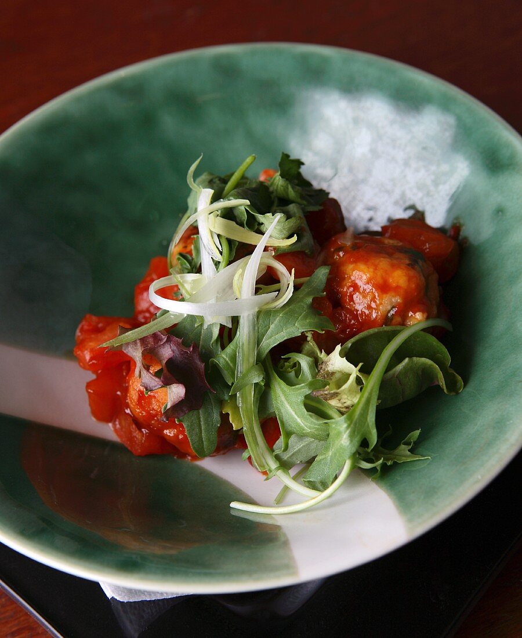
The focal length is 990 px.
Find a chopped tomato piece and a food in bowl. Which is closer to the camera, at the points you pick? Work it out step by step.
Chopped tomato piece: at (427, 244), depth ≈ 42.5 cm
Food in bowl: at (275, 335), depth ≈ 37.8 cm
Depths: 37.8 < 42.5
Answer: food in bowl
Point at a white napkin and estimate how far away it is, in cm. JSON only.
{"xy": [135, 593], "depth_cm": 37.2}
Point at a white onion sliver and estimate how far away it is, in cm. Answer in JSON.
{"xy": [207, 306], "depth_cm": 37.9}
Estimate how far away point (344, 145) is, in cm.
49.2
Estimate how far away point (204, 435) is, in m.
0.385
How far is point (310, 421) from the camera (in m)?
0.366
